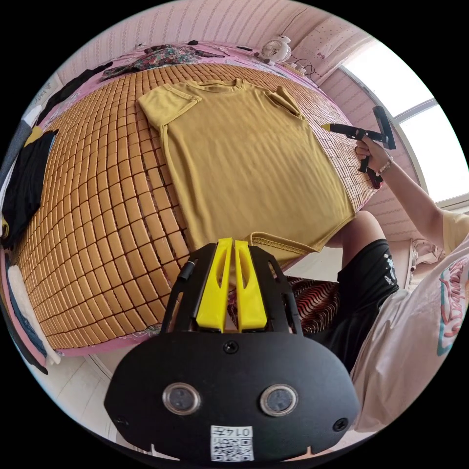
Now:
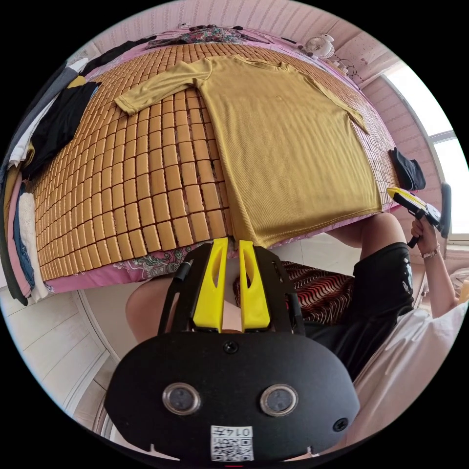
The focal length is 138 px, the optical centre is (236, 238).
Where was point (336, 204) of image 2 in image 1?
[309, 235]
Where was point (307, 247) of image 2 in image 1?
hidden
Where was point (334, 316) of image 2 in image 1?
[326, 325]
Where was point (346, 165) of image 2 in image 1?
[315, 187]
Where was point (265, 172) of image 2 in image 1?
[235, 231]
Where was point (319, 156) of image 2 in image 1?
[286, 190]
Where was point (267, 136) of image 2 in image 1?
[231, 186]
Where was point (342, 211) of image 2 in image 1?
[315, 239]
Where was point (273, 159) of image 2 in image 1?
[241, 213]
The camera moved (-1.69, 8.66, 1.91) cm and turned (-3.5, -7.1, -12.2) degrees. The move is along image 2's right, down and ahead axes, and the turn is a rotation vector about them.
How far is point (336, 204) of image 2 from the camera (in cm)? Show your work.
In image 1: (309, 235)
Lens distortion: too large to triangulate
Depth by eye ~ 24.3 cm
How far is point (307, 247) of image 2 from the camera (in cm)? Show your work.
In image 1: hidden, so can't triangulate
Depth by eye ~ 85.1 cm
